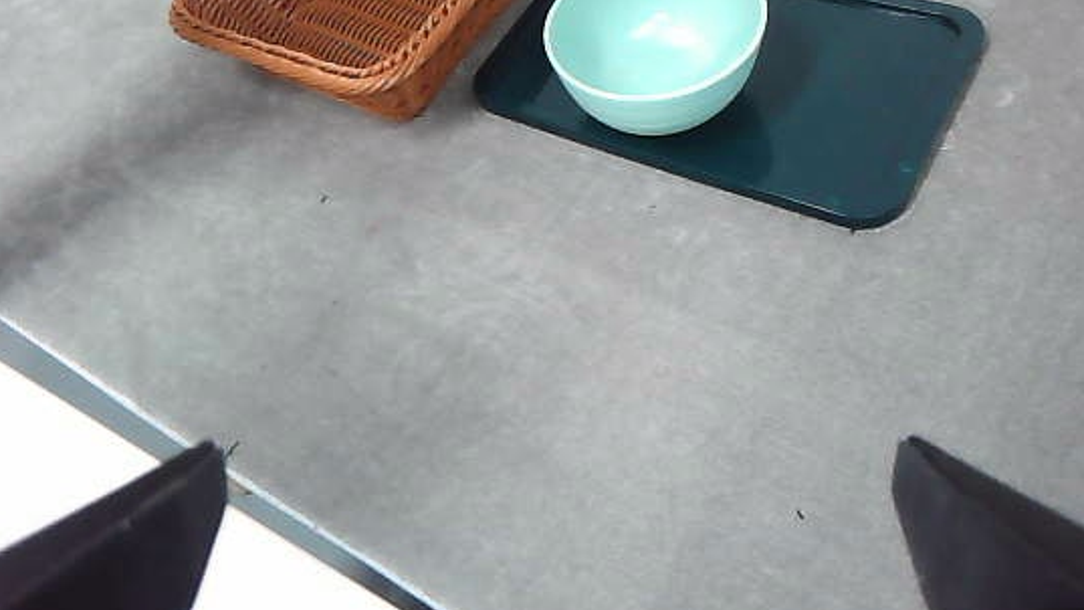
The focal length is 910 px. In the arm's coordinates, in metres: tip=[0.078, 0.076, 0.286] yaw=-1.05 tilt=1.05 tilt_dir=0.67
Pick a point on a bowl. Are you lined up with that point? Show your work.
Bowl: at (653, 35)
Where the gripper would land if lowered vertically: below the picture
Error right in the picture ≈ -0.003 m
Error up in the picture ≈ 0.380 m
Picture right, in the arm's axes = (cos(yaw), sin(yaw)) = (cos(-1.05), sin(-1.05)) = (0.498, -0.867)
Picture up, in the arm's axes = (-sin(yaw), cos(yaw)) = (0.867, 0.498)
Move = error right × picture right + error up × picture up = -0.003 × (0.498, -0.867) + 0.380 × (0.867, 0.498) = (0.328, 0.192) m
Goal = tip + move = (0.078, 0.076) + (0.328, 0.192) = (0.406, 0.268) m
Length of the move = √(0.328² + 0.192²) = 0.380 m
Lined up (within 0.02 m)? 0.380 ≥ 0.02, so no
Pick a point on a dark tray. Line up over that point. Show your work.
Dark tray: at (836, 122)
Where the gripper would land if lowered vertically: below the picture
Error right in the picture ≈ 0.090 m
Error up in the picture ≈ 0.308 m
Picture right, in the arm's axes = (cos(yaw), sin(yaw)) = (cos(-1.05), sin(-1.05)) = (0.498, -0.867)
Picture up, in the arm's axes = (-sin(yaw), cos(yaw)) = (0.867, 0.498)
Move = error right × picture right + error up × picture up = 0.090 × (0.498, -0.867) + 0.308 × (0.867, 0.498) = (0.312, 0.075) m
Goal = tip + move = (0.078, 0.076) + (0.312, 0.075) = (0.390, 0.151) m
Length of the move = √(0.312² + 0.075²) = 0.321 m
Lined up to begin with (within 0.02 m)? 0.321 ≥ 0.02, so no
